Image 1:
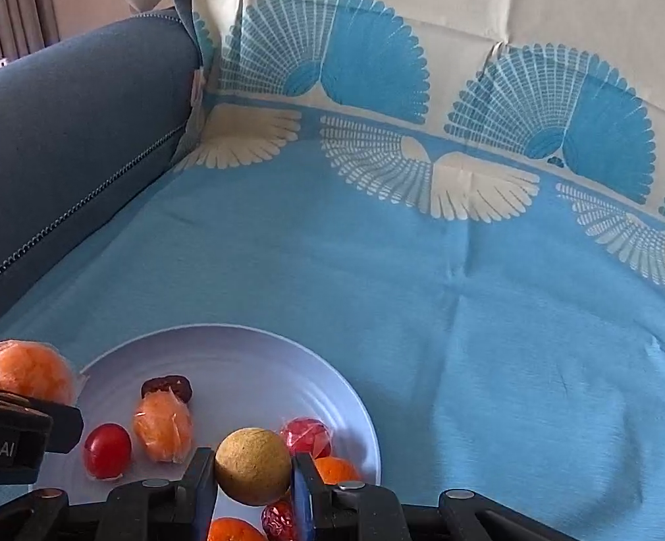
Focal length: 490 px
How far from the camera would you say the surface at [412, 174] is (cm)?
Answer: 55
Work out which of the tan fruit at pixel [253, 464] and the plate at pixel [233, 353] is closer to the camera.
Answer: tan fruit
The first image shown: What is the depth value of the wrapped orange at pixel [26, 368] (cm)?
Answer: 16
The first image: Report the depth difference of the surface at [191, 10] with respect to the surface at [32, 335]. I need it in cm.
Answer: 27
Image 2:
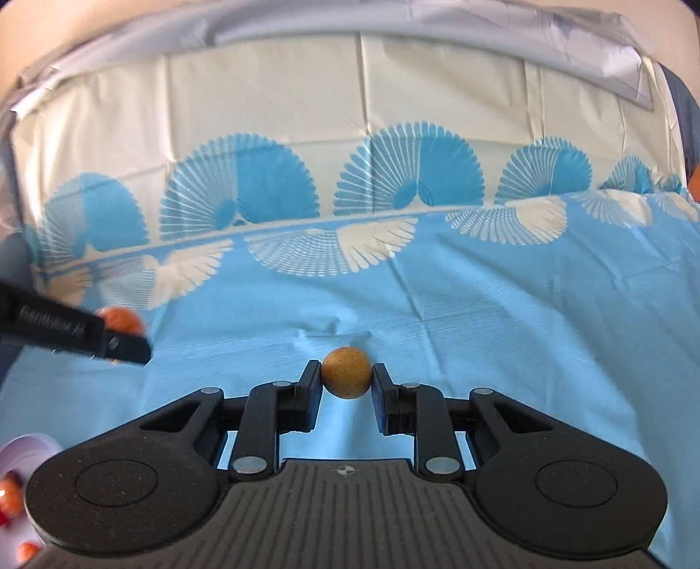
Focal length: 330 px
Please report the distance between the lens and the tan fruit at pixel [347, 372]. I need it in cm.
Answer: 13
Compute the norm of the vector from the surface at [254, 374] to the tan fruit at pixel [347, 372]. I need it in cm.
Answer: 21
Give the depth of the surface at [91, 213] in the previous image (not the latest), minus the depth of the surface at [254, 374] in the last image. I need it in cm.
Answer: 13
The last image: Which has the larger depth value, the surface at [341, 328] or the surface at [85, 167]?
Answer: surface at [85, 167]
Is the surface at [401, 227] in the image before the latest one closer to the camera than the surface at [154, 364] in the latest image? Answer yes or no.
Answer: No
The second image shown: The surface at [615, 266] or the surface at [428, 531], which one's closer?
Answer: surface at [428, 531]
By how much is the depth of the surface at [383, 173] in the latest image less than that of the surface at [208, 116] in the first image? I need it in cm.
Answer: 10
